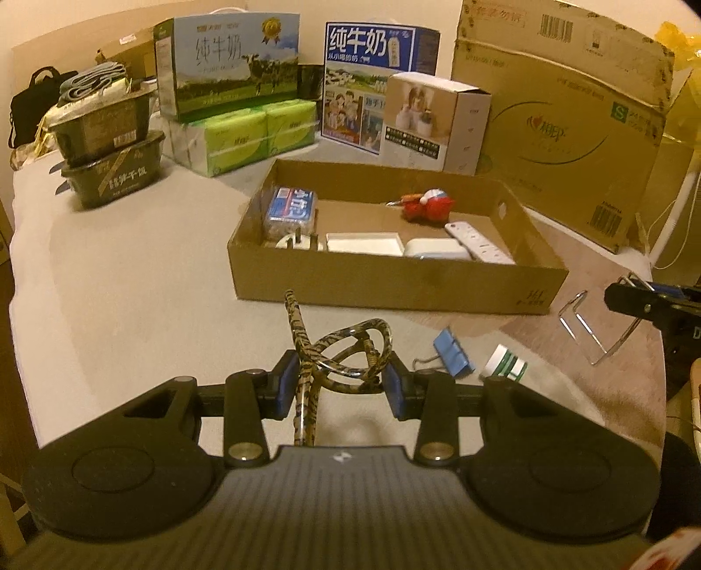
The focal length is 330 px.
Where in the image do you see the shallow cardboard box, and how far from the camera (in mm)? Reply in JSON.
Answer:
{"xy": [394, 289], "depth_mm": 294}

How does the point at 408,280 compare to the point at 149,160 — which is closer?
the point at 408,280

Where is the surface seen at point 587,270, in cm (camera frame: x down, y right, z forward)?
(-1.2, 37.1, 39.2)

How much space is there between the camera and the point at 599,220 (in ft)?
1.425

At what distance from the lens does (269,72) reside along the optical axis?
54.4 cm

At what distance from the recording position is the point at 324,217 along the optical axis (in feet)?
1.416

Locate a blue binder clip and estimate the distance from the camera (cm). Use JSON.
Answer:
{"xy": [451, 358], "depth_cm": 26.0}

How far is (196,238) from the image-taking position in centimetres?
38.3

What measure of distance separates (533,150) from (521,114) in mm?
66

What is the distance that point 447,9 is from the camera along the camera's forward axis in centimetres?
83.6

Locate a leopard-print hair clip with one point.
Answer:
(342, 350)

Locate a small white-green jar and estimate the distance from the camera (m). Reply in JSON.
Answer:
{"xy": [503, 364], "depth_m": 0.238}

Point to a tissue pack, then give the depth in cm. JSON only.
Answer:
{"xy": [291, 210], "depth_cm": 37.7}

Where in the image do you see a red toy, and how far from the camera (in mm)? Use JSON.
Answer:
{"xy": [427, 208], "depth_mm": 419}

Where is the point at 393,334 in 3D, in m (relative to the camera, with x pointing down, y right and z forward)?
(0.051, 0.046, 0.291)

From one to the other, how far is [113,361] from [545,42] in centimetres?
71.8

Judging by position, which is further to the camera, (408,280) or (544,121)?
(544,121)

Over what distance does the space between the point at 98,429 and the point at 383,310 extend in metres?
0.276

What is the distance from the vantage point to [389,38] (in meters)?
0.478

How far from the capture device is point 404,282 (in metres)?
0.287

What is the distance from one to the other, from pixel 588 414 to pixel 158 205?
2.018ft

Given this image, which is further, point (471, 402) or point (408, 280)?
point (408, 280)

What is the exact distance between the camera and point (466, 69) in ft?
1.539
